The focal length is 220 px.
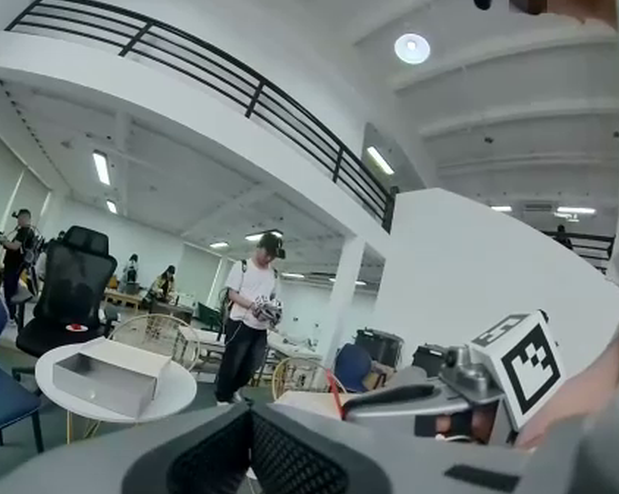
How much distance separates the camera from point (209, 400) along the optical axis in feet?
5.253

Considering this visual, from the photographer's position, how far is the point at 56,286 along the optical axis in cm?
84.6

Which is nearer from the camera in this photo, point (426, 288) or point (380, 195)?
point (426, 288)

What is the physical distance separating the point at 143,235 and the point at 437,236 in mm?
6551

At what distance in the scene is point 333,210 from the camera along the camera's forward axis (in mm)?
3077

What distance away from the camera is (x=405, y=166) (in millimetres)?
5143

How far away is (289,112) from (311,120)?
39.1 cm

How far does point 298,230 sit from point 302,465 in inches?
178.63

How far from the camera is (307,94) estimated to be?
3.256 m

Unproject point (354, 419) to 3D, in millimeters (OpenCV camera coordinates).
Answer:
(46, 141, 155)

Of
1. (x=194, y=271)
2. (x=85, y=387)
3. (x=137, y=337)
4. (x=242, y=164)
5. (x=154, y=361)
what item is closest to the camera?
(x=85, y=387)

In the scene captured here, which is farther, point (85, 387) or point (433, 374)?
point (433, 374)

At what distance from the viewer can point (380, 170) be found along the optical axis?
5.118 meters

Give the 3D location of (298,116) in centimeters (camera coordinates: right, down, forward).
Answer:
(-8.3, -181.6, 301.7)

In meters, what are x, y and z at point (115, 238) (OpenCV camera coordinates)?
(-4.839, -0.474, 4.329)

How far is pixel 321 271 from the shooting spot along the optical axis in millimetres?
5414

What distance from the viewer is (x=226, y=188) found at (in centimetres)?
342.9

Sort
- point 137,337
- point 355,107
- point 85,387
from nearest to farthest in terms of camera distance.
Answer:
point 85,387 → point 137,337 → point 355,107

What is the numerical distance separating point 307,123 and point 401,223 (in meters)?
2.352

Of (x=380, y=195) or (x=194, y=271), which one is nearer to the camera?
(x=380, y=195)

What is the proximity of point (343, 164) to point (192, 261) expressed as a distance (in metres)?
4.151

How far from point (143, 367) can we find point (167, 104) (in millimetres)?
2220

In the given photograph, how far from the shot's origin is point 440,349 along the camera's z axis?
7.610 feet
